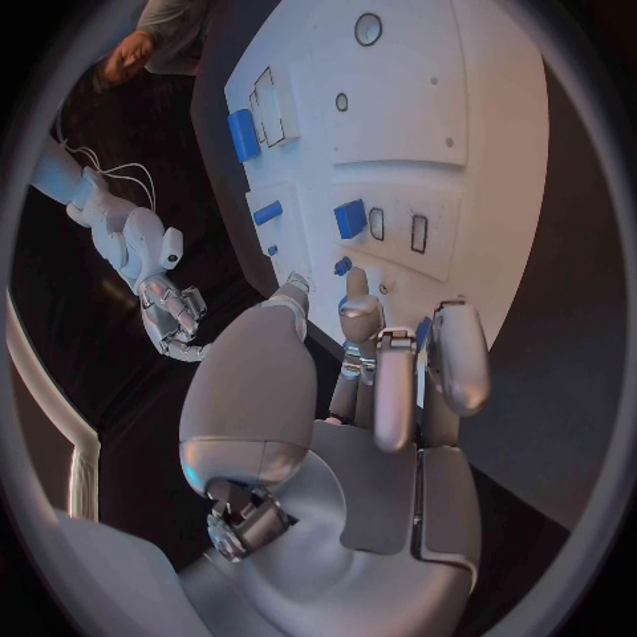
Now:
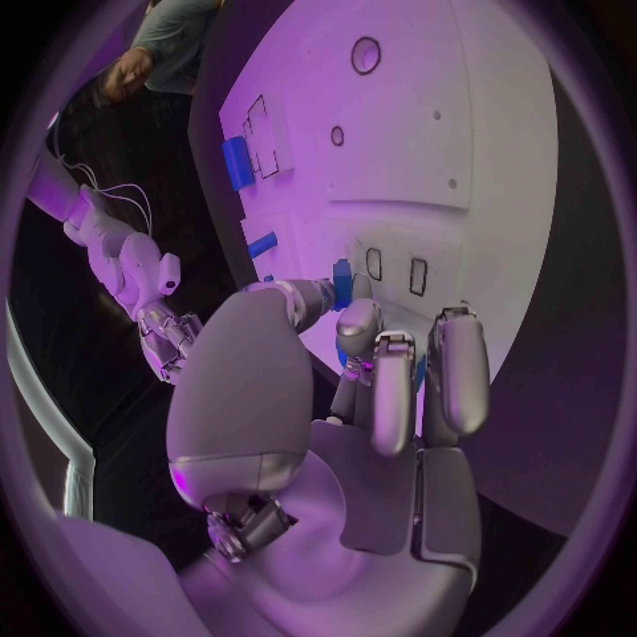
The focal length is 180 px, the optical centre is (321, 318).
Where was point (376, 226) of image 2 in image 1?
[378, 186]
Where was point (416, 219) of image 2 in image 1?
[416, 178]
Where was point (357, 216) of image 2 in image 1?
[360, 179]
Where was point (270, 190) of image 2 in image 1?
[275, 160]
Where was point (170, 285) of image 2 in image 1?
[172, 259]
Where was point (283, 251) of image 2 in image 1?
[287, 219]
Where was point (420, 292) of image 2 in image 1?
[421, 249]
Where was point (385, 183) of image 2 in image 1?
[387, 144]
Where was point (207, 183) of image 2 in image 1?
[211, 160]
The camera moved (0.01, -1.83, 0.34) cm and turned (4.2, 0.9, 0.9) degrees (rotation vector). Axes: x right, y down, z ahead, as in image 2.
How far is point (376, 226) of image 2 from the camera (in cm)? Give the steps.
In image 1: (378, 186)
Lens distortion: too large to triangulate
Estimated depth ≈ 12.3 cm
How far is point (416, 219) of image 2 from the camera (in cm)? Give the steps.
In image 1: (416, 178)
Lens distortion: too large to triangulate
Estimated depth ≈ 10.3 cm
